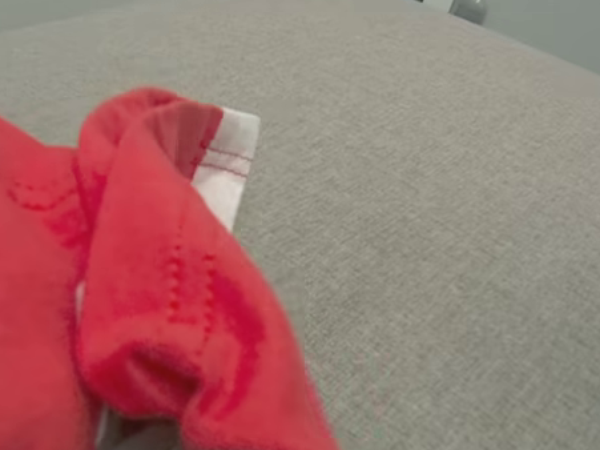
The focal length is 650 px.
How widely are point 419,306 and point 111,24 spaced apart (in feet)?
0.764

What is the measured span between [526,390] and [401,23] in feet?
0.992

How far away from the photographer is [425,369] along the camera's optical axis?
0.198 meters

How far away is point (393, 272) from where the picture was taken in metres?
0.230

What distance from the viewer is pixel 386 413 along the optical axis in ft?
0.588

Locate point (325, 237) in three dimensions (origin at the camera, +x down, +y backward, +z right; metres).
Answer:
(0.005, -0.235, 0.008)

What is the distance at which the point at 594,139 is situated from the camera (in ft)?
1.213

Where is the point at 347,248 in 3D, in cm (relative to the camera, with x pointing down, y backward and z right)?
(0.9, -23.4, 1.6)

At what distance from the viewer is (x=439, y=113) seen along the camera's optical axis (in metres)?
0.346

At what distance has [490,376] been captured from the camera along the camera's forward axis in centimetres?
20.4

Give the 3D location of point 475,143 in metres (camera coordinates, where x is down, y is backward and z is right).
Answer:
(-0.037, -0.328, 0.082)

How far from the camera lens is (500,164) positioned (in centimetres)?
31.7

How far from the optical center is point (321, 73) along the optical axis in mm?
350

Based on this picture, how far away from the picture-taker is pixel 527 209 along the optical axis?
0.291 m
